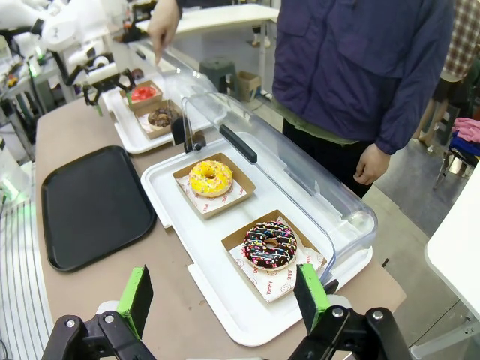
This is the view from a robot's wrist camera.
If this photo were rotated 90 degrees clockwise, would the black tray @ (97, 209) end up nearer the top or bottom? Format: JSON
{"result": "top"}

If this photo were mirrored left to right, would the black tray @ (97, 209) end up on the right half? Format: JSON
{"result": "yes"}

